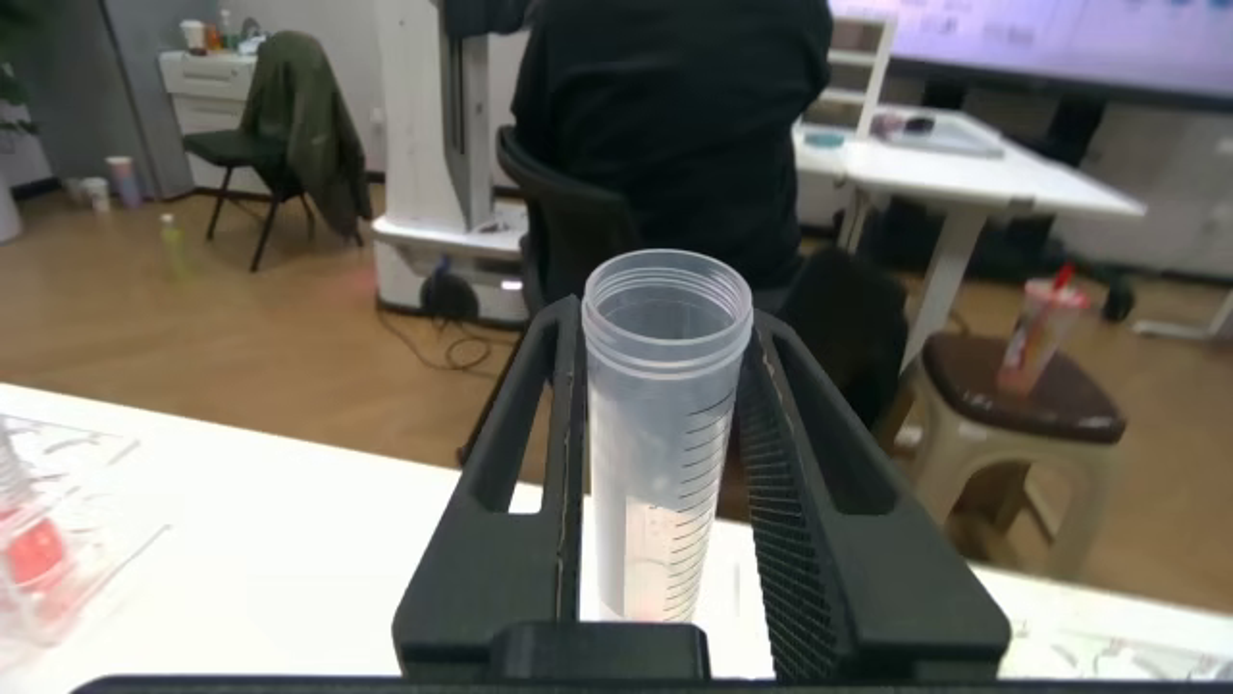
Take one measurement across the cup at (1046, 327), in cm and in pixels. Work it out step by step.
Physical size: about 18.5 cm
Opposite edges: (1026, 393), (1058, 288)
Apparent size = sqrt((1058 - 1026)^2 + (393 - 288)^2) = 110 px
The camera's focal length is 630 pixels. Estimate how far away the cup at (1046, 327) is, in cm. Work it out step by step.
Distance = focal length * physical size / apparent size = 630 * 18.5 / 110 = 106.0 cm
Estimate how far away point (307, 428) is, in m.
1.555
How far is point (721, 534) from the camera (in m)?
0.406
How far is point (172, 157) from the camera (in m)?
2.827
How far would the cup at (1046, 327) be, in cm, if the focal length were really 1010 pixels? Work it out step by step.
Distance = focal length * physical size / apparent size = 1010 * 18.5 / 110 = 169.9 cm
